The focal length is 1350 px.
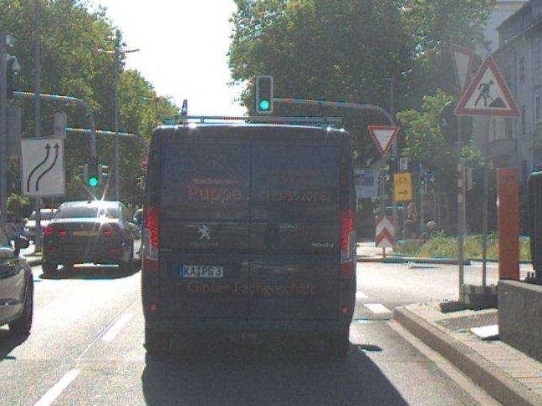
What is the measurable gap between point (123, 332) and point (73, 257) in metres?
11.7

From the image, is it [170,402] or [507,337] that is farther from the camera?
[507,337]

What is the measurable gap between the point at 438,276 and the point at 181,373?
1471 centimetres

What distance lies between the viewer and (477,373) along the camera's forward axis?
38.9 ft

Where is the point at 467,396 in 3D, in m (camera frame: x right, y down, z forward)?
(1.54, 1.45, 10.61)

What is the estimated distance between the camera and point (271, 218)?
1227 centimetres

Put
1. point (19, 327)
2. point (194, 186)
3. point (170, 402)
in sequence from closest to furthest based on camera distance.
point (170, 402) → point (194, 186) → point (19, 327)

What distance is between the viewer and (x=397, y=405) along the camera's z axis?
10117 mm

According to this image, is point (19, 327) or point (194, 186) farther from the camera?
point (19, 327)

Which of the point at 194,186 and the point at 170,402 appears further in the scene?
the point at 194,186

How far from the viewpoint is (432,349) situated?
1388 cm

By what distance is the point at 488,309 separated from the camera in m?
15.8

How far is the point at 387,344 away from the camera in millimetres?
14178

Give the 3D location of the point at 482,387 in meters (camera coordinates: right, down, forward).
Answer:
(1.75, 1.45, 11.18)

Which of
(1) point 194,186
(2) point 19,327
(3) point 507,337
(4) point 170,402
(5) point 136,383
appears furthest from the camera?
(2) point 19,327

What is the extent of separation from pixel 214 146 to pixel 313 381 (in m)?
2.29

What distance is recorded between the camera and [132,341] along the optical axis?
1432 centimetres

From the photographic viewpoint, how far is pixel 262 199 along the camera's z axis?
12261 mm

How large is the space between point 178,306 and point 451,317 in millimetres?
4394

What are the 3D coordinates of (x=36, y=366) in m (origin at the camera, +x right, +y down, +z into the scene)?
(-2.12, 1.41, 12.26)

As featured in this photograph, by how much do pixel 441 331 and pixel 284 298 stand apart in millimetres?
2548

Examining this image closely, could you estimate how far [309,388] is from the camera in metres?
10.9

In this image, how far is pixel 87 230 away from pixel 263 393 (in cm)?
1633
